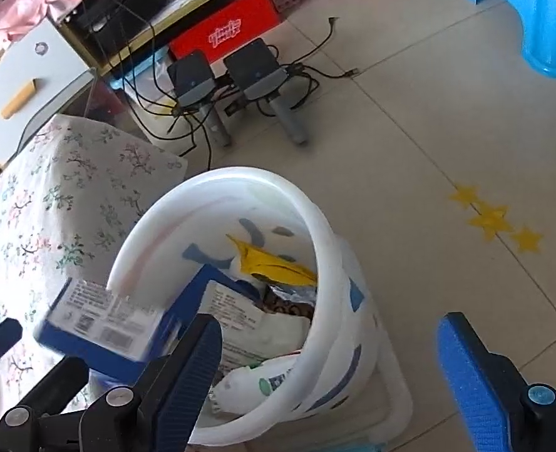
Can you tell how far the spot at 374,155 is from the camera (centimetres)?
61.3 cm
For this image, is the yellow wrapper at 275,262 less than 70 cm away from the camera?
yes
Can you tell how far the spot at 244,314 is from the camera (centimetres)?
30.8 cm
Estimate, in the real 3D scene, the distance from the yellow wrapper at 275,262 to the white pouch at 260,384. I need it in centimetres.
10.1 cm
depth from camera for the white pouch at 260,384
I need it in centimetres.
26.6 cm
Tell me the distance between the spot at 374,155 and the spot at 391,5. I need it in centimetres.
46.5 cm
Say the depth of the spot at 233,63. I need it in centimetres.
66.9 cm
